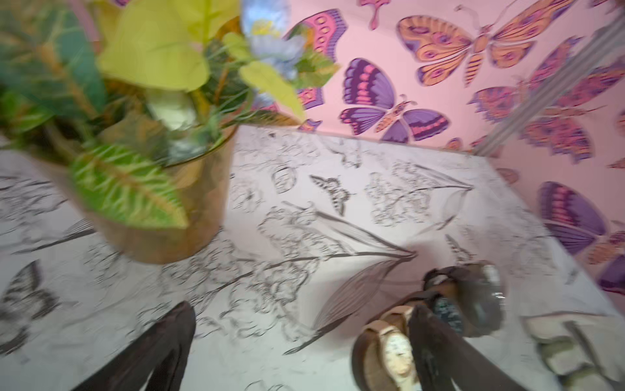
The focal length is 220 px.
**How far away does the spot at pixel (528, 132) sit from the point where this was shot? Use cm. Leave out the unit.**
62.8

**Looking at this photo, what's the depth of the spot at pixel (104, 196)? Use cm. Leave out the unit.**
9.1

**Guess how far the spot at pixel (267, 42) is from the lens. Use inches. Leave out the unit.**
5.6

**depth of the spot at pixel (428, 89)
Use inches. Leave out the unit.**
20.7

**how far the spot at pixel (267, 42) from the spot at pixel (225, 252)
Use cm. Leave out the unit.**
23.5

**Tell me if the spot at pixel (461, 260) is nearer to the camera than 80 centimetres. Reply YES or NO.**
YES

